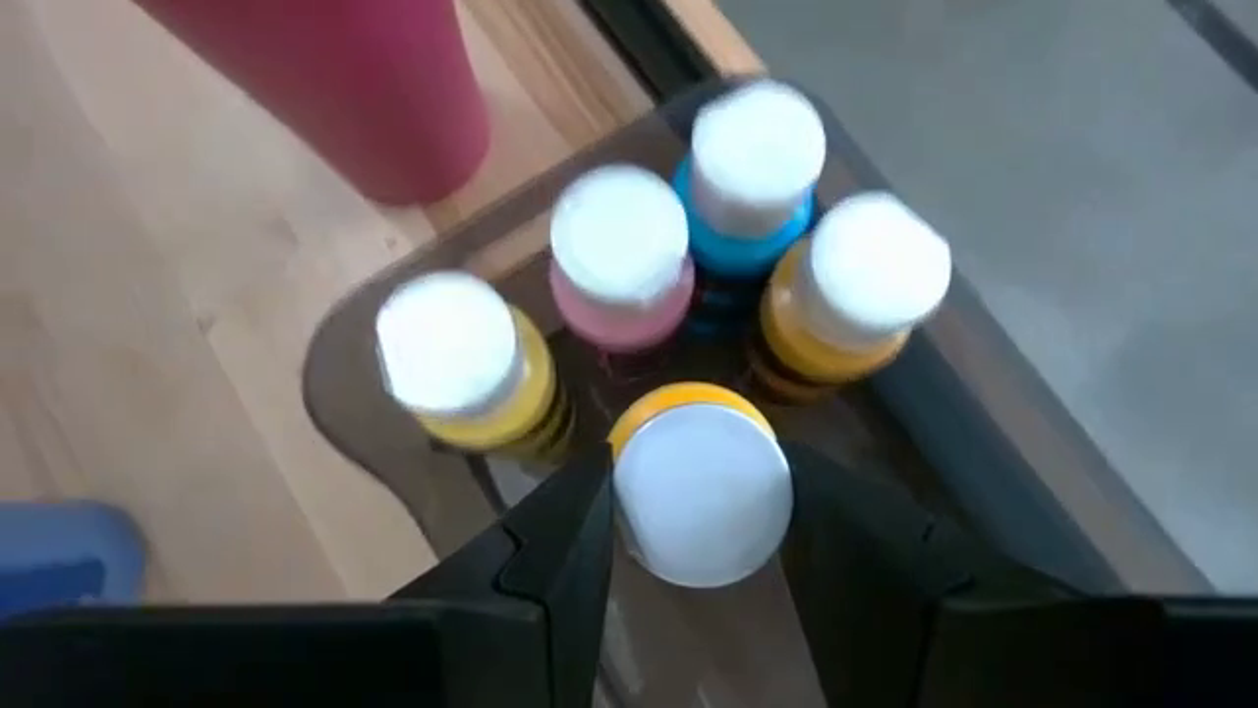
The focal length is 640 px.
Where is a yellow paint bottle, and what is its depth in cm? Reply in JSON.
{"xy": [702, 486], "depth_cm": 9.2}
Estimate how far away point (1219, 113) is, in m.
1.21
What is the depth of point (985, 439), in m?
0.20
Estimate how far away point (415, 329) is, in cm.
11.9
